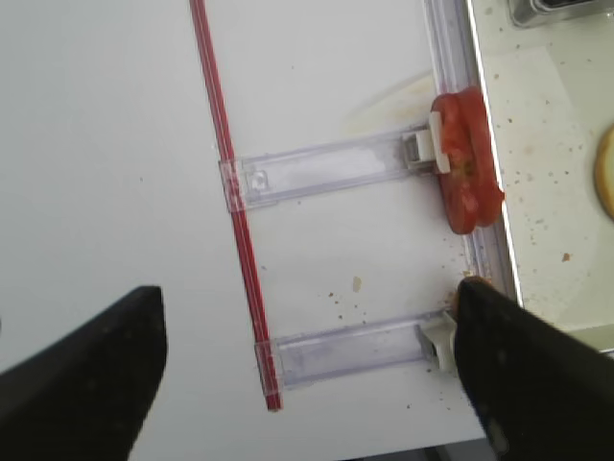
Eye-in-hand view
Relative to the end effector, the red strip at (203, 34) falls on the left.
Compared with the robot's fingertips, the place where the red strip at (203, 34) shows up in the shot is higher.
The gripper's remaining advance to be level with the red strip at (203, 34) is 26.3cm.
